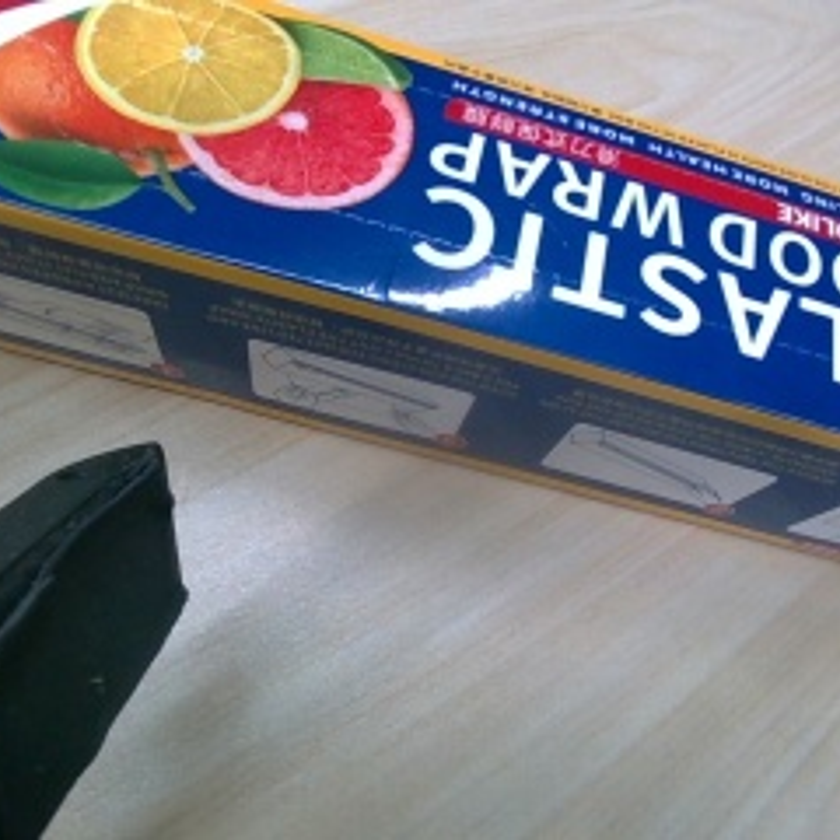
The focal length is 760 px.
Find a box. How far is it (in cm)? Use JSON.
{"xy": [365, 243], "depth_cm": 10.8}
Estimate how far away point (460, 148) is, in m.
0.118
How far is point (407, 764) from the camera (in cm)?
13.0
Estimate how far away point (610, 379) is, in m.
0.112
